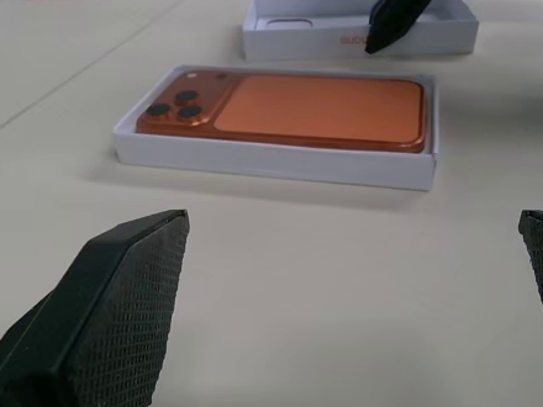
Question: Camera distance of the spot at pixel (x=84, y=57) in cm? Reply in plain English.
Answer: It's 40.8 centimetres away.

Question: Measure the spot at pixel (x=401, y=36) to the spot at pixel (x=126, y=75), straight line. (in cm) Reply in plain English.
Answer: It's about 20.9 centimetres.

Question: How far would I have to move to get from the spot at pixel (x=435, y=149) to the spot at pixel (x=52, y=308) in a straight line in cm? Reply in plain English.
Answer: Around 20.2 centimetres.

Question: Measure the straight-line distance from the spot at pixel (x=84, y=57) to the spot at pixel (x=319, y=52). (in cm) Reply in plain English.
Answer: 19.3 centimetres or so.

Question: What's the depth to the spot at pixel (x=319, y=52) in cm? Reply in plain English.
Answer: 37.3 centimetres or so.

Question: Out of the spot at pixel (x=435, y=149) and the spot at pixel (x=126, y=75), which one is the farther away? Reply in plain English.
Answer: The more distant is the spot at pixel (x=126, y=75).

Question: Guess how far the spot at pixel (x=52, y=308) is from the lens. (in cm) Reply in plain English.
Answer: Roughly 6.6 centimetres from the viewpoint.

